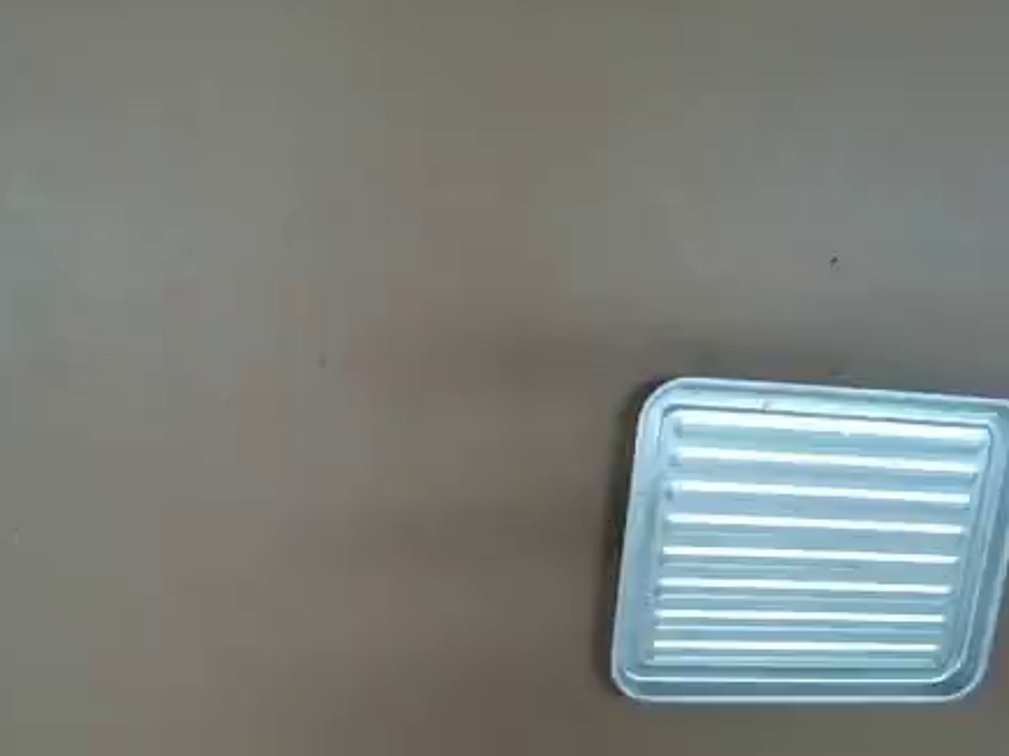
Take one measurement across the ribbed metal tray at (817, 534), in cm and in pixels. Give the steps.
True size ≈ 20.0 cm
Edges: (812, 698), (834, 388)
Apparent size = √((834 − 812)² + (698 − 388)²) = 311 px
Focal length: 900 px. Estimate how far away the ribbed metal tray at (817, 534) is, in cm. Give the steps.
Distance from the camera = focal length × true size ÷ apparent size = 900 × 20.0 ÷ 311 = 57.9 cm
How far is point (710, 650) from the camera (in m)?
0.56
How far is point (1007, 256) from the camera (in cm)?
53.5
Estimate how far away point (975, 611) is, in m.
0.58
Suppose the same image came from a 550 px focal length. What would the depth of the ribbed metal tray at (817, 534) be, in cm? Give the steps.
Distance from the camera = focal length × true size ÷ apparent size = 550 × 20.0 ÷ 311 = 35.4 cm
